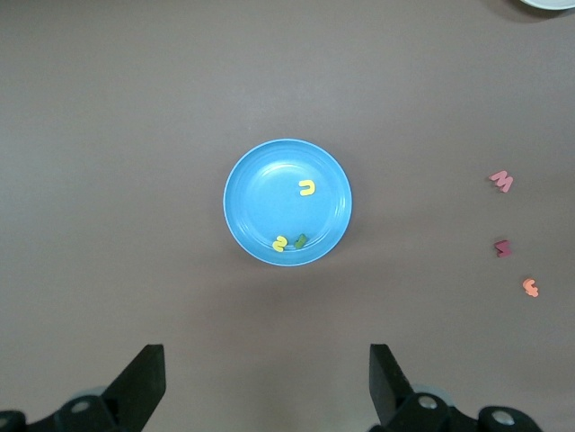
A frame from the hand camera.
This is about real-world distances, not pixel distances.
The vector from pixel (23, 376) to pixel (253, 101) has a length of 62.7 centimeters.
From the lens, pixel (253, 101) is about 53.7 centimeters away.
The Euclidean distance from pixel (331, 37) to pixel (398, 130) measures 17.2 centimeters.
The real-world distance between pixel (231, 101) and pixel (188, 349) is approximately 42.3 centimeters.
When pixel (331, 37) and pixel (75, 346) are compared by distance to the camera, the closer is pixel (331, 37).
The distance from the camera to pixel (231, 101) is 53.7 centimeters.
